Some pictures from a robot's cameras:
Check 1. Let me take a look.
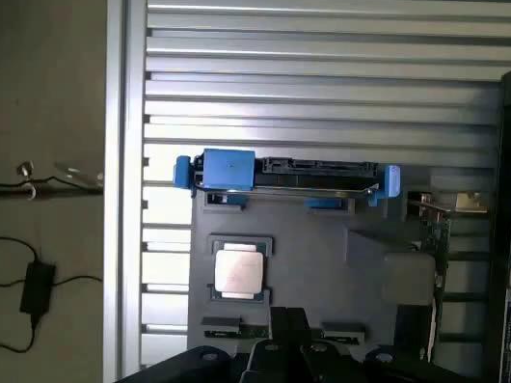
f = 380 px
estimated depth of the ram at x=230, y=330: 32.6 cm
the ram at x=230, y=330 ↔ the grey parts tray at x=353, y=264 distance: 12.0 cm
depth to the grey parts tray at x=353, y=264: 32.0 cm
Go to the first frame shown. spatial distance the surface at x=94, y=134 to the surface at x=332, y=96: 106.2 cm
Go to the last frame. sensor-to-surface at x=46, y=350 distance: 119.5 cm
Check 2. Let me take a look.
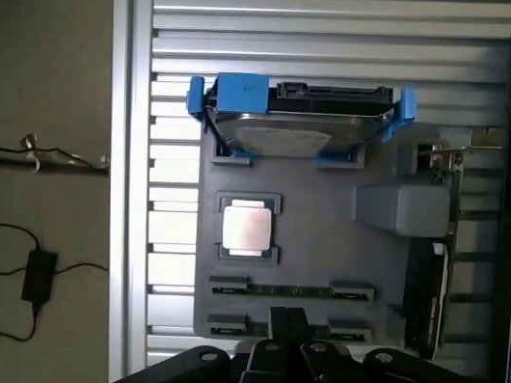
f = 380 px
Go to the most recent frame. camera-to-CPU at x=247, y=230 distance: 33.3 cm
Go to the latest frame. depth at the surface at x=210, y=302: 34.8 cm
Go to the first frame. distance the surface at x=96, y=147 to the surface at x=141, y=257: 98.3 cm
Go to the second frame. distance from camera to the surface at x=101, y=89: 123.4 cm
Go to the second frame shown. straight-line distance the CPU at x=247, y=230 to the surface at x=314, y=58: 17.0 cm
